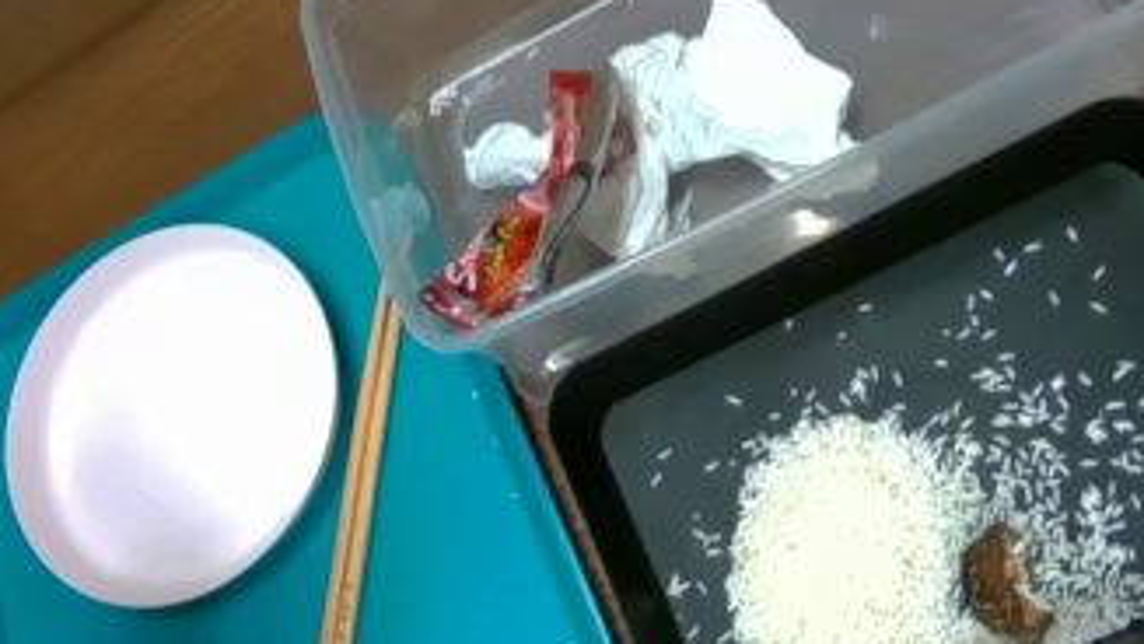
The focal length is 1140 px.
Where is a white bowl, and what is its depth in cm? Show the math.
Pixel: (173, 411)
Edge pixels: (111, 599), (233, 234)
Apparent size = sqrt((233 - 111)^2 + (599 - 234)^2) = 385 px
Actual size ≈ 18.5 cm
Distance from the camera = focal length * actual size / apparent size = 1140 * 18.5 / 385 = 54.8 cm
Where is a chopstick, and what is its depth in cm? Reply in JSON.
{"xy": [376, 400], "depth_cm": 53.0}
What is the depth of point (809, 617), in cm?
44.9
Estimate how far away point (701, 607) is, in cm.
46.6
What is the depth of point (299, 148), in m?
0.570
